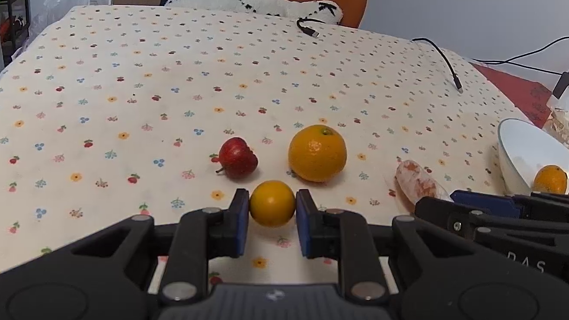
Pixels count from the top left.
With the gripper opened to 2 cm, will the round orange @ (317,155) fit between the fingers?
No
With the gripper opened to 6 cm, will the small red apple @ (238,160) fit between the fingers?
Yes
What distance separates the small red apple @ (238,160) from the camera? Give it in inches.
7.6 in
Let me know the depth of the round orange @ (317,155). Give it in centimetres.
20.1 cm
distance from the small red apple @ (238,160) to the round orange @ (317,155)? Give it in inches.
2.0 in
